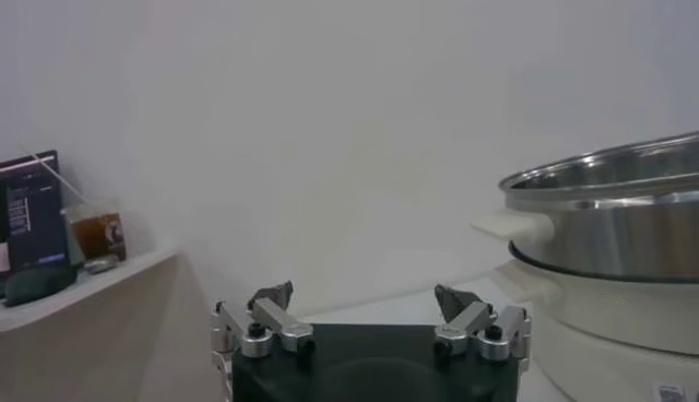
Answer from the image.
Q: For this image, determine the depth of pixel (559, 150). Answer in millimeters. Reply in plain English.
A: Pixel (559, 150) sits about 688 mm away.
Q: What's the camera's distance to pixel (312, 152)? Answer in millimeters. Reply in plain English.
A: Approximately 727 mm.
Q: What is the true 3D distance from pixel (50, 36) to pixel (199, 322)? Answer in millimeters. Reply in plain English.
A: About 683 mm.
